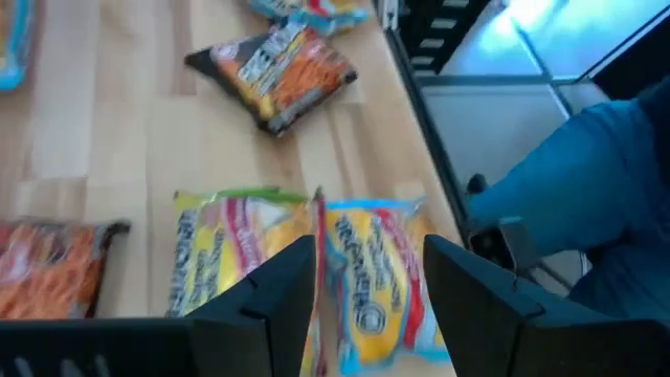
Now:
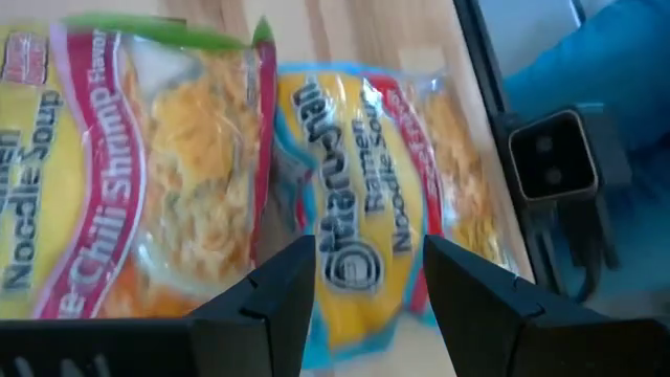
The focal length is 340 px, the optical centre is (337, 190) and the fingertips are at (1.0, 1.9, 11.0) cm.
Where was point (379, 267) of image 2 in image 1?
[384, 318]
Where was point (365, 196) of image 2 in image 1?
[377, 283]
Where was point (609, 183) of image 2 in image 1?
[521, 266]
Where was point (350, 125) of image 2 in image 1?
[365, 240]
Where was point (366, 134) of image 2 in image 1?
[375, 245]
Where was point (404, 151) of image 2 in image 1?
[397, 253]
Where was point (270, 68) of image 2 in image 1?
[323, 211]
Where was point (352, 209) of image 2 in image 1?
[370, 290]
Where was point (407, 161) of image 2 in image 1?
[398, 259]
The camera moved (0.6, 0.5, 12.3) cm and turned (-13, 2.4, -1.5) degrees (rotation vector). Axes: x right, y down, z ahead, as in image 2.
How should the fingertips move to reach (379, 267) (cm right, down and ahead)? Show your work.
Same point in image 1: (384, 318)
Lens distortion: small
Corrected for the turn = (384, 318) rotated by (13, -2.4, 1.5) degrees = (365, 236)
Parallax in y = 236 - 267 = -31 px
Pixels from centre = 236 - 190 = 46 px
Depth = (focal length × move down - pixels from centre × move ahead) / parallax = (340 × 0.5 - 46 × 12.3) / (-31) = (170 - 565.8) / (-31) = -395.8 / (-31) = 12.8 cm
Right of the camera = (x - centre x) × depth / focal length = (379 - 337) × 12.8 / 340 = 1.6 cm
Down from the camera = (y - centre y) × depth / focal length = (267 - 190) × 12.8 / 340 = 2.9 cm
Offset = (right, down, depth) - fingertips = (1.6, 2.9, 12.8) - (1.0, 1.9, 11.0) = (0.6, 1.0, 1.8) cm
Between the fingers? maybe
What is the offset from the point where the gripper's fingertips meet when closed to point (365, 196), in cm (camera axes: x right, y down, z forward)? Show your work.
Same point in image 1: (377, 283)
Lens distortion: small
Corrected for the turn = (377, 283) rotated by (13, -2.4, 1.5) degrees = (360, 204)
Parallax in y = 204 - 196 = 8 px, too small to triangulate
Estimated depth ≈ 13.0 cm
Right of the camera = (x - centre x) × depth / focal length = (365 - 337) × 13.0 / 340 = 1.1 cm
Down from the camera = (y - centre y) × depth / focal length = (196 - 190) × 13.0 / 340 = 0.2 cm
Offset = (right, down, depth) - fingertips = (1.1, 0.2, 13.0) - (1.0, 1.9, 11.0) = (0.1, -1.7, 2.0) cm
Between the fingers? no
